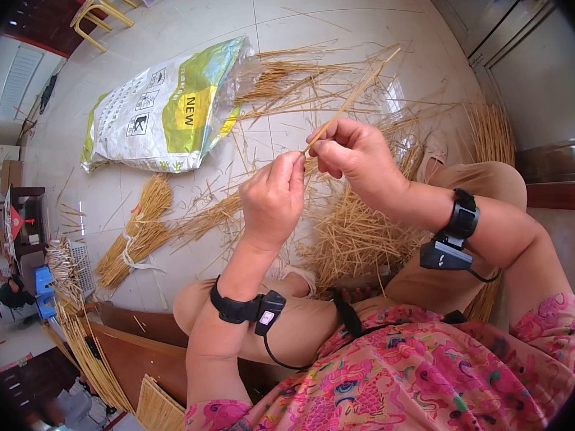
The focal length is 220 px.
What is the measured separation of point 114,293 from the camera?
906 millimetres

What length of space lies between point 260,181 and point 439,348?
280 millimetres

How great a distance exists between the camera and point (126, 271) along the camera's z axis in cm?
79.7

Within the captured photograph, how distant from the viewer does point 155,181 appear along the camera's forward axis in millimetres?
719

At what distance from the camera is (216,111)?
2.183ft

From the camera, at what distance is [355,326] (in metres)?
0.349

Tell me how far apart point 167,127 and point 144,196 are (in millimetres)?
288

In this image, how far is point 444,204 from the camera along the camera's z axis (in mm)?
194

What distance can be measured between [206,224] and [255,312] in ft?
1.778

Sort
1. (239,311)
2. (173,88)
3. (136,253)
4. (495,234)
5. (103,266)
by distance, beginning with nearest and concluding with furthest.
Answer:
1. (495,234)
2. (239,311)
3. (173,88)
4. (136,253)
5. (103,266)

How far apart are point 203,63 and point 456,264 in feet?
2.854

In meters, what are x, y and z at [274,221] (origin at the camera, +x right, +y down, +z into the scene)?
(-0.015, 0.007, 0.246)

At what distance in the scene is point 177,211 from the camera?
2.581 feet

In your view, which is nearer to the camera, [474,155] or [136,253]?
[474,155]

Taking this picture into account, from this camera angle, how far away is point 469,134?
1.780ft

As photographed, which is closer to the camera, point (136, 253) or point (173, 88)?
point (173, 88)

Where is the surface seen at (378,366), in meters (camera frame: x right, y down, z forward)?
(0.103, 0.173, 0.192)

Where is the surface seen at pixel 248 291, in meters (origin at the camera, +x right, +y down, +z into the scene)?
(-0.052, 0.099, 0.276)

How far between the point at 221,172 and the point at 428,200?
26.80 inches

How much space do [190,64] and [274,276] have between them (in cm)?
81.0

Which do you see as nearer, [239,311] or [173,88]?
[239,311]

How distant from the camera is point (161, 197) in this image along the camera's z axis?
729 mm

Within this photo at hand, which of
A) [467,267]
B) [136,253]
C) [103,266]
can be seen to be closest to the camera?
[467,267]
